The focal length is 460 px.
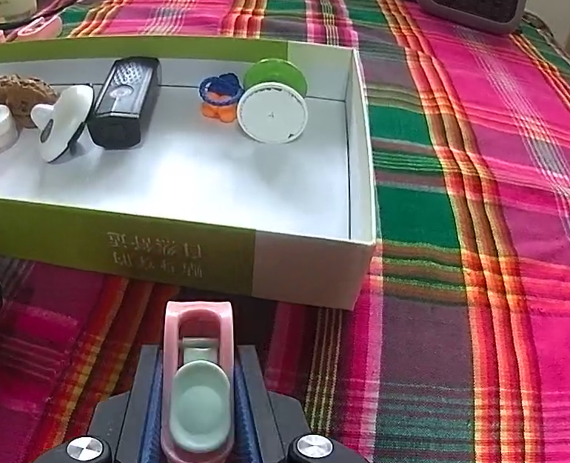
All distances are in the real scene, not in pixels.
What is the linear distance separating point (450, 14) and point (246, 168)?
1.053ft

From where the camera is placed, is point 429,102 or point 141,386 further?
point 429,102

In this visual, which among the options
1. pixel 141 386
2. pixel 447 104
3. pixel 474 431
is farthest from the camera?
pixel 447 104

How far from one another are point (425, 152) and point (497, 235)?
6.2 cm

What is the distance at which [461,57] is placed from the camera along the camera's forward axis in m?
0.339

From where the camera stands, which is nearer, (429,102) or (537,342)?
(537,342)

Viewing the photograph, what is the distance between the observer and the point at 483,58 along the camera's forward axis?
1.138 feet

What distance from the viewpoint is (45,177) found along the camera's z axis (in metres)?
0.199

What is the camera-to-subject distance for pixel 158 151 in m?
0.216

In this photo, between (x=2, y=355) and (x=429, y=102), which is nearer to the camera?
(x=2, y=355)

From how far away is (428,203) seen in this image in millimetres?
208

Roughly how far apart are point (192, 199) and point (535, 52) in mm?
393

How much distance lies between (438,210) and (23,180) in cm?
20.0

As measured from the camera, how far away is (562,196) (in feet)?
0.727

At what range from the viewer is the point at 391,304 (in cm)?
16.8

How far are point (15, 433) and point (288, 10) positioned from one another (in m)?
0.375

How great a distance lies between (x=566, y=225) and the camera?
0.210 metres

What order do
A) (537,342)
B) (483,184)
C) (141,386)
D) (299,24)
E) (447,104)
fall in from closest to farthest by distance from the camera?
(141,386) < (537,342) < (483,184) < (447,104) < (299,24)

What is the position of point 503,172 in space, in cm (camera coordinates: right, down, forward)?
(12.1, -3.2, 22.8)

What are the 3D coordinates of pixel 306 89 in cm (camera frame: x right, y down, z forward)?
(1.3, -7.4, 23.1)

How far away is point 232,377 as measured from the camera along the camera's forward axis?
0.343 ft

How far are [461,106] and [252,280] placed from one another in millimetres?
203

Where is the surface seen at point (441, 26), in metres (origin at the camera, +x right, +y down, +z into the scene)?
(0.158, -0.192, 0.389)
